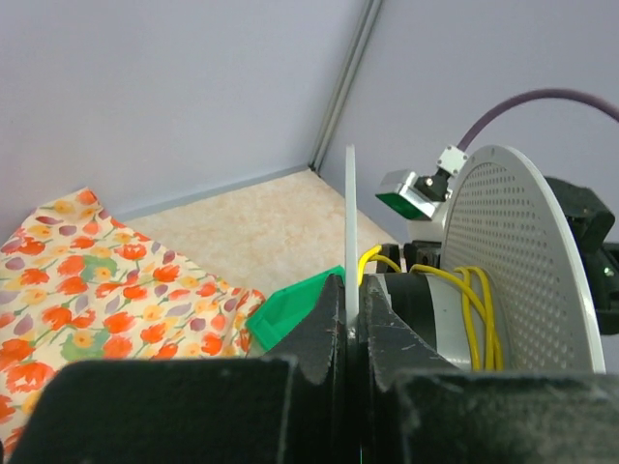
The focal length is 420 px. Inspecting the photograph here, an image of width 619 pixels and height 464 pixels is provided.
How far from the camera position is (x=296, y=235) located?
0.871 metres

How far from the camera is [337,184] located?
1116 mm

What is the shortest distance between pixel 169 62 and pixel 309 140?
0.451 meters

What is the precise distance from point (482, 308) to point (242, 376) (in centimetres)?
14.3

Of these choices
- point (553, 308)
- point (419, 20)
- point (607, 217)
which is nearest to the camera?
point (553, 308)

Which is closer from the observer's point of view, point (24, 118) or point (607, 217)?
point (607, 217)

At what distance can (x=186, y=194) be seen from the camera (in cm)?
87.2

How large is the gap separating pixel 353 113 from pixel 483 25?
35.6 cm

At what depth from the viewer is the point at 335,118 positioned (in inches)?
41.04

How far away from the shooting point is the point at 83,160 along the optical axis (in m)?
0.685

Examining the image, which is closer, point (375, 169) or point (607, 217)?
point (607, 217)

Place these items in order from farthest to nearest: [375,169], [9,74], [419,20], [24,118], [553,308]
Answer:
1. [375,169]
2. [419,20]
3. [24,118]
4. [9,74]
5. [553,308]

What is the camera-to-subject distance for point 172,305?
2.094 ft

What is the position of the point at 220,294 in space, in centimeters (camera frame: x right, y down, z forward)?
(-14.1, 10.0, 68.8)

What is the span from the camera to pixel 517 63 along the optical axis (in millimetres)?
729

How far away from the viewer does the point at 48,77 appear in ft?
1.893

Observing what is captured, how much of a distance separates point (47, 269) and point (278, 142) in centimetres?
53.4

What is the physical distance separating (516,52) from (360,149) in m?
0.418

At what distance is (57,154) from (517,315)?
2.267 ft

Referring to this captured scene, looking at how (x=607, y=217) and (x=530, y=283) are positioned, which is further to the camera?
(x=607, y=217)

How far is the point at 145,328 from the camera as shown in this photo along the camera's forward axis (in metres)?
0.603

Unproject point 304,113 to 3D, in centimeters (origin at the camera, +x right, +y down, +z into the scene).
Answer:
(-1.0, -27.9, 99.0)

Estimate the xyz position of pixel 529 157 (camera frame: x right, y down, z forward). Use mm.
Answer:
(425, -145, 765)
